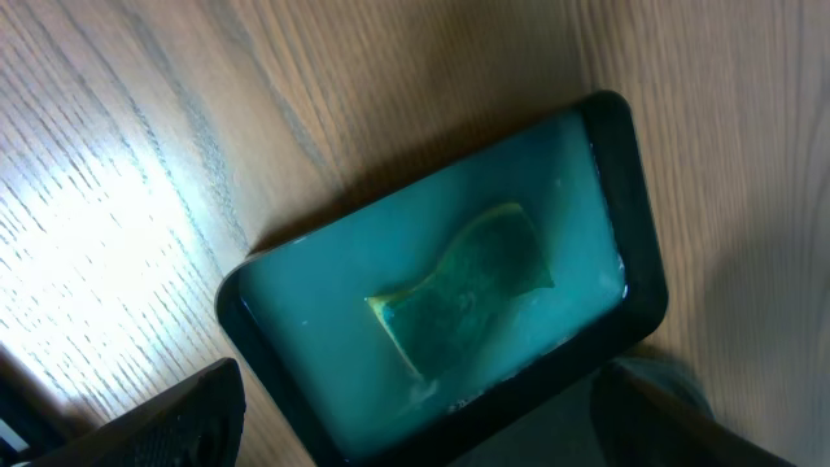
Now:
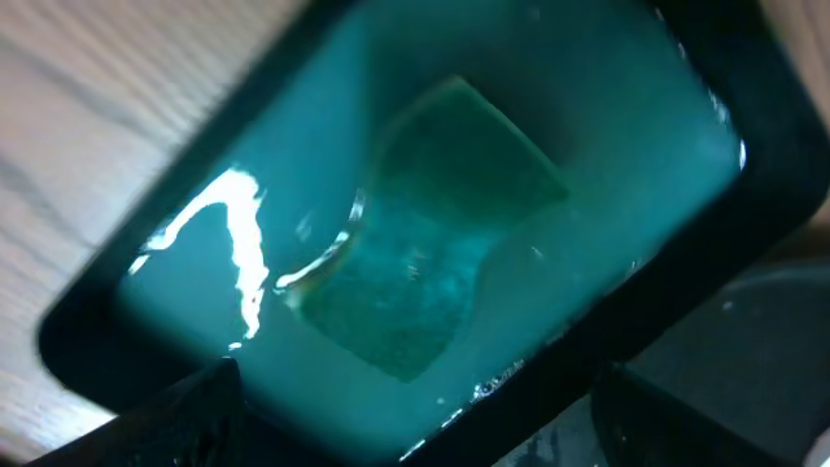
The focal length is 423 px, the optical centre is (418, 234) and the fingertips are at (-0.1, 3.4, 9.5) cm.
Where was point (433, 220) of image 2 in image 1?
[488, 278]
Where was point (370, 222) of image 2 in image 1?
[446, 270]
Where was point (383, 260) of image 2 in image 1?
[447, 294]
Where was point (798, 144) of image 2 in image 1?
[652, 291]
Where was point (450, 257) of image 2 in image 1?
[482, 304]
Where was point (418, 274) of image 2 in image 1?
[466, 308]
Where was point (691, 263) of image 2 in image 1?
[593, 345]
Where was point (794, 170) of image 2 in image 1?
[649, 304]
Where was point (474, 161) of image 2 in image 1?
[513, 251]
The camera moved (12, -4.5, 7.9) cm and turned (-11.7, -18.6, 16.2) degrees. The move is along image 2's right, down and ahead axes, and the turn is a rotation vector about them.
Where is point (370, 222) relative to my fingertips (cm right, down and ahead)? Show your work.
Same point in image 1: (446, 270)
Lens distortion: small
With the camera's turn undone = (446, 270) rotated by (11.7, 18.6, -16.2) degrees = (589, 152)
Shift in x = 589 − 370 = 219 px
Pixels from centre = 589 − 418 = 171 px
Depth = (focal length × move right − pixels from centre × move ahead) / shift = (423 × 12 − 171 × 7.9) / 219 = (5076 − 1350.9) / 219 = 3725.1 / 219 = 17.0 cm
Right of the camera = (x − centre x) × depth / focal length = (370 − 418) × 17.0 / 423 = -1.9 cm
Down from the camera = (y − centre y) × depth / focal length = (222 − 234) × 17.0 / 423 = -0.5 cm
From the fingertips = (right, down, depth) − fingertips = (-1.9, -0.5, 17.0) − (-0.1, 3.4, 9.5) = (-1.8, -3.9, 7.5) cm
Between the fingers? no
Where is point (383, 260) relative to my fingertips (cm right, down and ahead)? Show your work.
Same point in image 1: (447, 294)
Lens distortion: small
With the camera's turn undone = (447, 294) rotated by (11.7, 18.6, -16.2) degrees = (596, 177)
Shift in x = 596 − 383 = 213 px
Pixels from centre = 596 − 418 = 178 px
Depth = (focal length × move right − pixels from centre × move ahead) / shift = (423 × 12 − 178 × 7.9) / 213 = (5076 − 1406.2) / 213 = 3669.8 / 213 = 17.2 cm
Right of the camera = (x − centre x) × depth / focal length = (383 − 418) × 17.2 / 423 = -1.4 cm
Down from the camera = (y − centre y) × depth / focal length = (260 − 234) × 17.2 / 423 = 1.1 cm
From the fingertips = (right, down, depth) − fingertips = (-1.4, 1.1, 17.2) − (-0.1, 3.4, 9.5) = (-1.3, -2.3, 7.7) cm
Between the fingers? no
